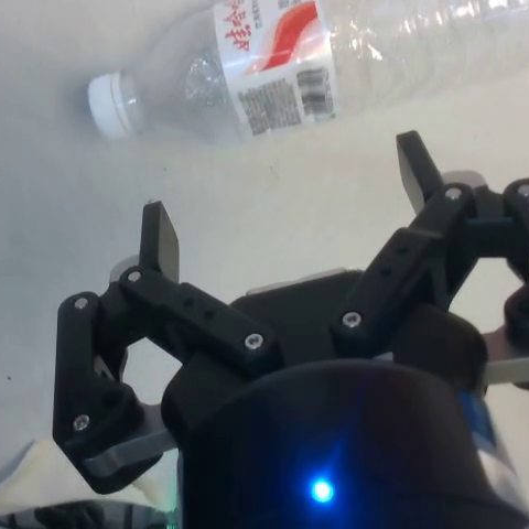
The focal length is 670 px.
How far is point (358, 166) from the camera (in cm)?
41.2
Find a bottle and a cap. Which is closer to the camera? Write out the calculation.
Bottle: pixel (248, 68), depth ≈ 30.3 cm
Cap: pixel (108, 110), depth ≈ 33.6 cm
Compare the depths: 30.3 < 33.6
Closer to the camera: bottle
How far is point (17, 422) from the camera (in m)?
0.582
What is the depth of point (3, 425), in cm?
58.4
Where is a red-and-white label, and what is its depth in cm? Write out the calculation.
Position in the image: (272, 41)
Opposite edges: (223, 71), (331, 48)
Span in the image = √((331 − 223)² + (71 − 48)²) = 110 px
Physical span ≈ 4.8 cm
Depth = focal length × physical span ÷ span in the image = 670 × 4.8 ÷ 110 = 29.2 cm
